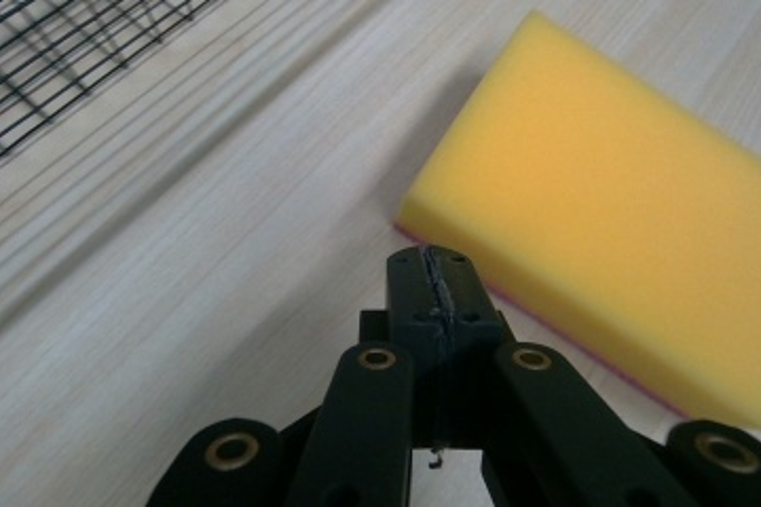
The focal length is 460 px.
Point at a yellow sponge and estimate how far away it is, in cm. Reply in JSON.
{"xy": [622, 220], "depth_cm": 11.9}
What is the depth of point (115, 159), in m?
0.133
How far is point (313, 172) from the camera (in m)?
0.141
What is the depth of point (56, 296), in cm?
12.2
